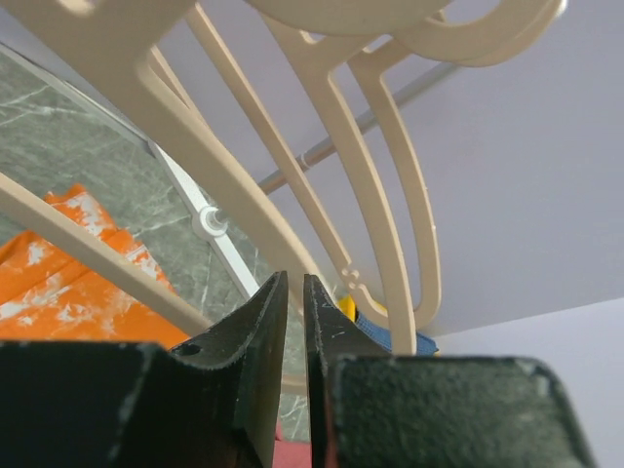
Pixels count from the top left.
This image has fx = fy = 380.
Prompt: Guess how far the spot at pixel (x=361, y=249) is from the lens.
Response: It's 31.7in away.

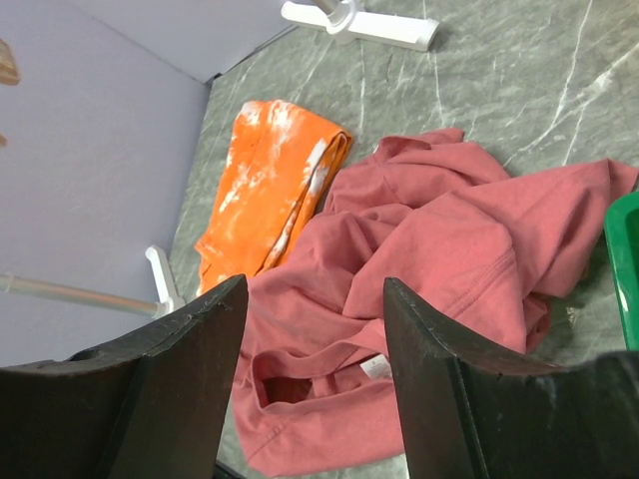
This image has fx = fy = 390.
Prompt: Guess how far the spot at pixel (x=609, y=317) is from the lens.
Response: It's 11.1in away.

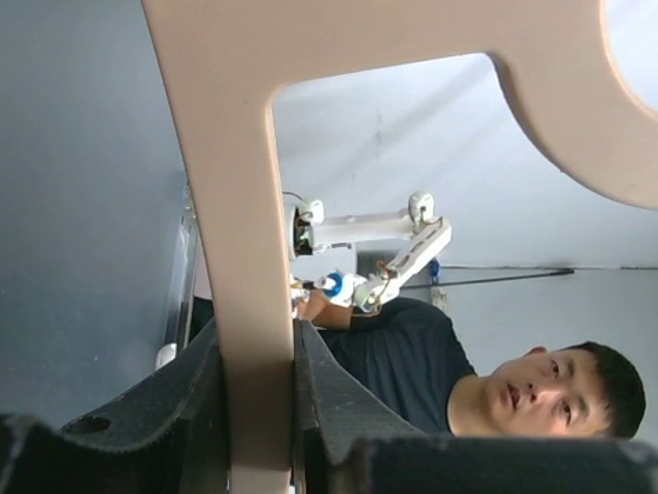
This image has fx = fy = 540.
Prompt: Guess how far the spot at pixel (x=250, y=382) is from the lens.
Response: It's 4.4in away.

